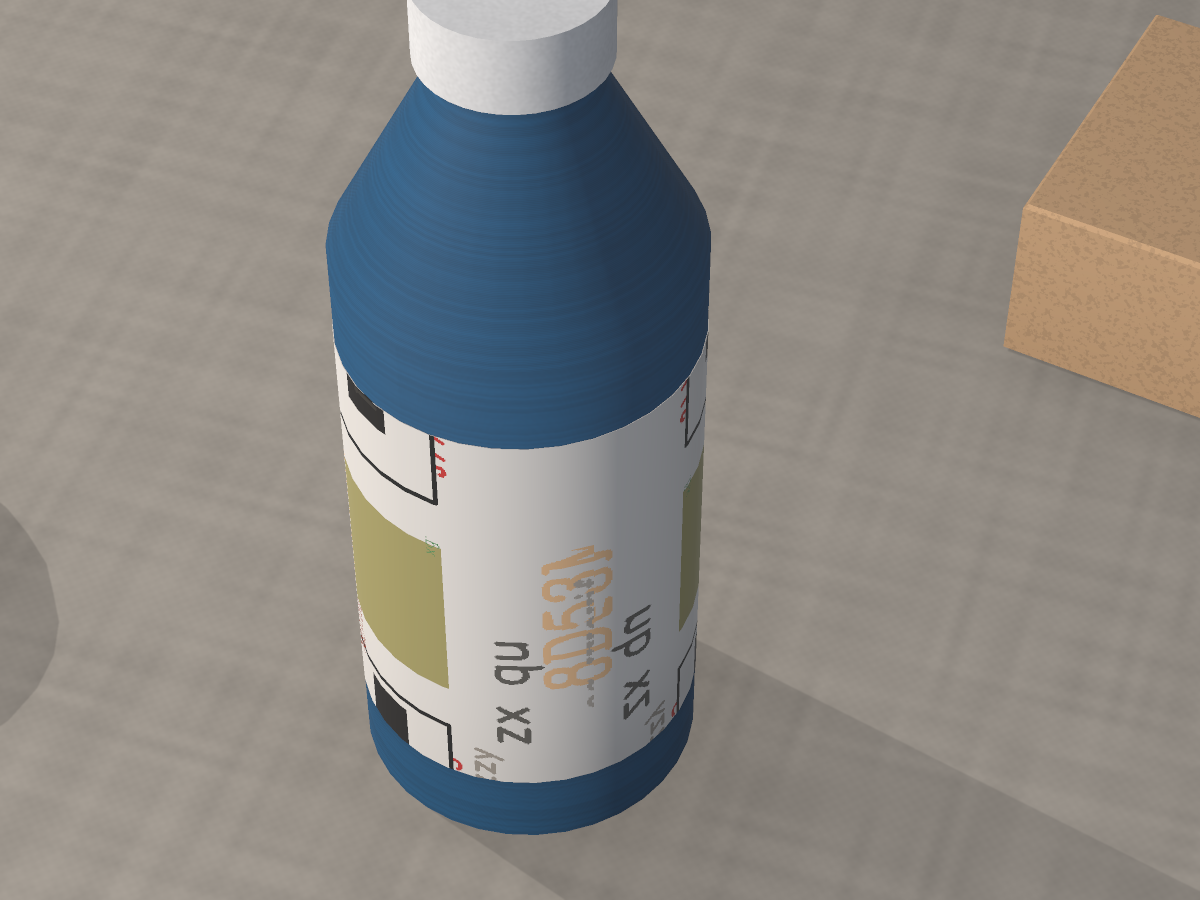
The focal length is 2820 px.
Between the bottle @ <523, 421> and pixel <64, 318>, the lens is nearest to the bottle @ <523, 421>.
Between pixel <626, 572> and pixel <644, 42>, the lens is nearest to pixel <626, 572>.
Between pixel <1164, 281> and pixel <627, 89>, the lens is nearest to pixel <1164, 281>.
Pixel <994, 505> appears at a camera distance of 550mm.
From the viewpoint of this photo, pixel <318, 238> is 605mm away.
